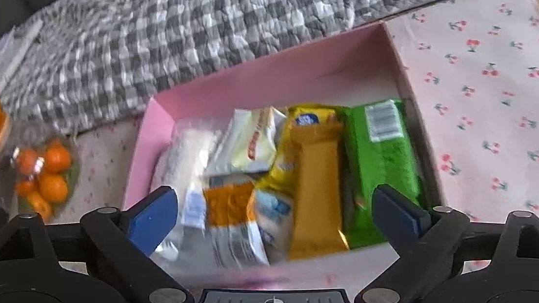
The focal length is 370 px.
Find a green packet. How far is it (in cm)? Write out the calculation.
Position in the image: (378, 148)
Edge pixels: (352, 177), (417, 166)
Apparent size = √((417 − 352)² + (177 − 166)²) = 66 px
True size ≈ 4.2 cm
Distance from the camera = focal length × true size ÷ apparent size = 370 × 4.2 ÷ 66 = 23.5 cm
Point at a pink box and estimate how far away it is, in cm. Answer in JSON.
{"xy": [349, 68], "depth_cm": 34.1}
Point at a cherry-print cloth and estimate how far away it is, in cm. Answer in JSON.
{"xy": [533, 116], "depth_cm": 23.6}
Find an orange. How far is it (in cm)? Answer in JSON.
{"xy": [53, 187], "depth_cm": 37.9}
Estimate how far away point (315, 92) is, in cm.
34.3
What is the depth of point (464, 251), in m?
0.07
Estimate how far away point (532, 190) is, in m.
0.20
